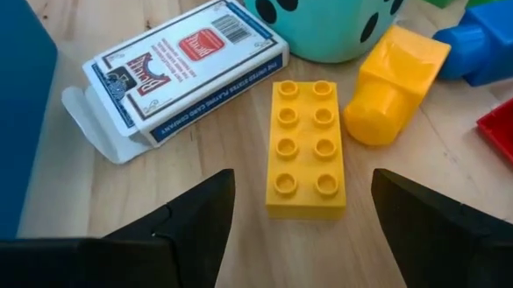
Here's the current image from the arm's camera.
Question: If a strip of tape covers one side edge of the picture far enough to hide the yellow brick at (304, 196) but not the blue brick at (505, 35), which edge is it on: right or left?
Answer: left

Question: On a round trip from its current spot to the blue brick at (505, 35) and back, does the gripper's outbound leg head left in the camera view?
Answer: no

